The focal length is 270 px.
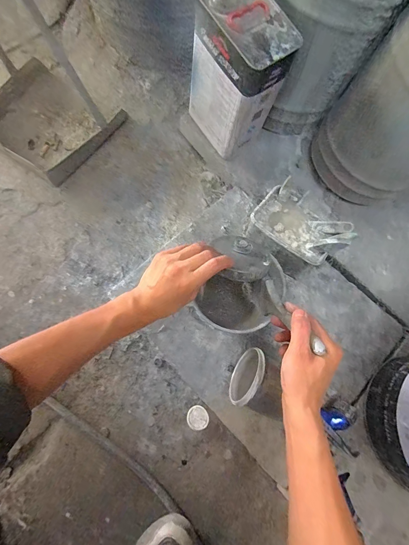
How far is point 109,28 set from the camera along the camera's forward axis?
68.2 cm

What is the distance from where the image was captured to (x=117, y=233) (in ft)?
2.15

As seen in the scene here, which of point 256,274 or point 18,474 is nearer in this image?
point 256,274

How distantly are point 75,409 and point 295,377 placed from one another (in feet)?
1.56

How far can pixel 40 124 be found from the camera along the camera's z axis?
0.71 m

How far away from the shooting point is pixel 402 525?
0.45 m

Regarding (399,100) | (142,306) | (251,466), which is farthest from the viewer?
(251,466)

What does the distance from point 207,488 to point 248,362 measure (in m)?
0.26

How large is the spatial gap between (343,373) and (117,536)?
0.52 m

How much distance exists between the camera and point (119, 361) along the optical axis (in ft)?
1.92

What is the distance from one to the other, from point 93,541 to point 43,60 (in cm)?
114.4

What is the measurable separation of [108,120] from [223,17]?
0.38 meters

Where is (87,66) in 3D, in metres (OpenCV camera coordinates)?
(-0.317, -0.557, 0.726)

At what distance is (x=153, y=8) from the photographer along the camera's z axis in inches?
23.77

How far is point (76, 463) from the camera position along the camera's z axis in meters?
0.53

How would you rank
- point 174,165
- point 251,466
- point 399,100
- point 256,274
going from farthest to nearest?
point 174,165, point 251,466, point 399,100, point 256,274

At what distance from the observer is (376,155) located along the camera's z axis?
51.0 centimetres

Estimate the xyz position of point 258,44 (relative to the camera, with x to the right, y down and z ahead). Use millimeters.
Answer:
(83, -354, 416)

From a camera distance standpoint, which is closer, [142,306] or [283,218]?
[142,306]

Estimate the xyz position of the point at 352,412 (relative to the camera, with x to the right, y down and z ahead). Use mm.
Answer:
(264, 251, 479)

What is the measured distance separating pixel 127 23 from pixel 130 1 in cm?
4.8

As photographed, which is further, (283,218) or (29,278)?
(29,278)

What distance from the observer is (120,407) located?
557 millimetres
